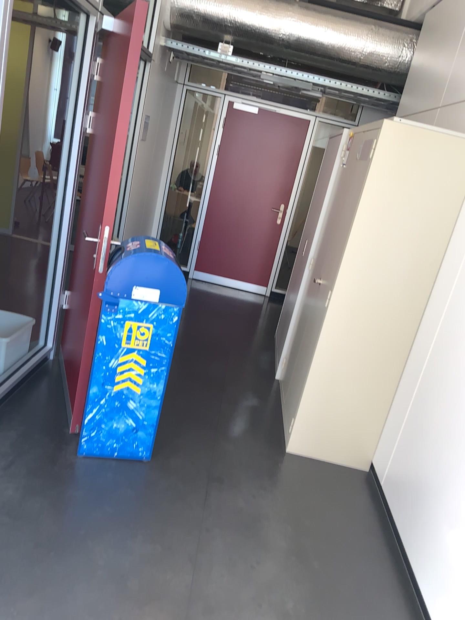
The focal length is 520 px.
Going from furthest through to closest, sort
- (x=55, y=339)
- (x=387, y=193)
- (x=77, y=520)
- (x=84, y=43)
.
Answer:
(x=55, y=339) → (x=84, y=43) → (x=387, y=193) → (x=77, y=520)

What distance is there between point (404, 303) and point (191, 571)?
5.55 ft

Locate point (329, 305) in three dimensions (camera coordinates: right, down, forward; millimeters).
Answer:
(523, -17, 2828)

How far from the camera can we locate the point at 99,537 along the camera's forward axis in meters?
2.11

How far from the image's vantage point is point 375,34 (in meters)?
4.36

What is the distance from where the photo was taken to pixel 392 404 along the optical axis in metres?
2.90

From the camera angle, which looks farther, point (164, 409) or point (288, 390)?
point (288, 390)

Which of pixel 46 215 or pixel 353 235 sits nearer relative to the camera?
pixel 353 235

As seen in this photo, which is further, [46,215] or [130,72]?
[46,215]

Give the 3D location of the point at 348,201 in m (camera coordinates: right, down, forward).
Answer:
(0.63, -0.59, 2.83)

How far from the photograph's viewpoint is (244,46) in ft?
14.5

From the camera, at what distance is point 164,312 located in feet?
7.95

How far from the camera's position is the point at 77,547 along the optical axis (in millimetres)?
2037

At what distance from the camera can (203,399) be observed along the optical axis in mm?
3443

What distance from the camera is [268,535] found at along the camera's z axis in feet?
7.68

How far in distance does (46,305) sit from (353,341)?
1934 millimetres

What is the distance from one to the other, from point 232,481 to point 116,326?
3.28 ft

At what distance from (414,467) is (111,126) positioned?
2101 mm

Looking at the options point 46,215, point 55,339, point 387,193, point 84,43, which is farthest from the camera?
point 55,339

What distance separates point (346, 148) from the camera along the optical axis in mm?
3166

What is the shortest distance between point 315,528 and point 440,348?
1.04 m

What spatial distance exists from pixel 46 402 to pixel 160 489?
3.06 feet

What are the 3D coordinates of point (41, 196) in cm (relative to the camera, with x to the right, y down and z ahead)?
(-115, -67, 310)
